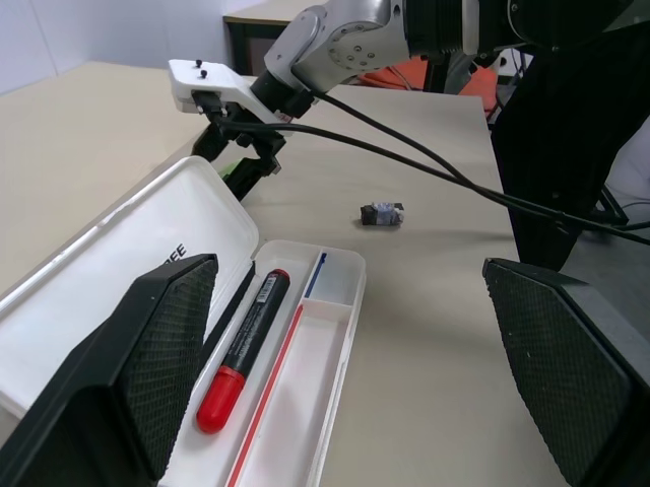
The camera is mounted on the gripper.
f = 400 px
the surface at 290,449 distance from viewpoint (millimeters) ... 216
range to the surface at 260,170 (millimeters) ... 385
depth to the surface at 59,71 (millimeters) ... 773
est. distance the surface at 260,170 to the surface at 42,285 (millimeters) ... 230
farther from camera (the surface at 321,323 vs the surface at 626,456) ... surface at 321,323
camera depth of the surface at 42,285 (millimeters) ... 185
